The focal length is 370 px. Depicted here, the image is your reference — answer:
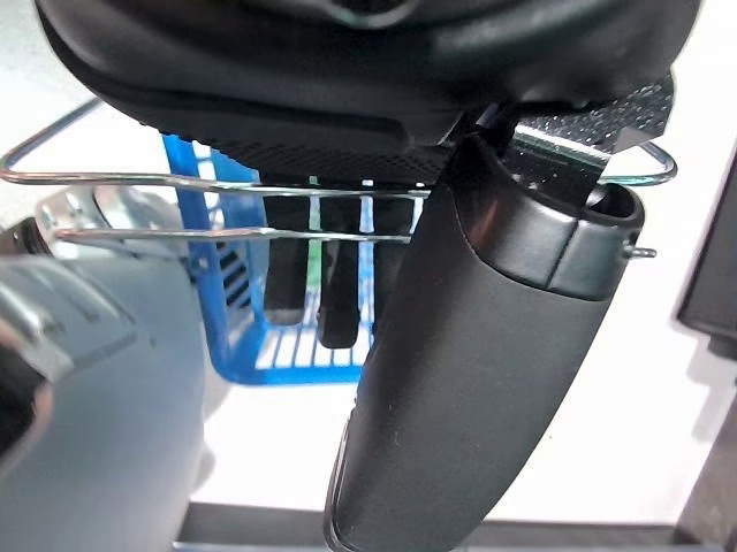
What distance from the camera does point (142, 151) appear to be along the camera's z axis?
0.491 m

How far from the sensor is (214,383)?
58.4 centimetres

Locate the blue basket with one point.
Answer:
(232, 277)

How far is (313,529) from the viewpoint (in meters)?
0.623
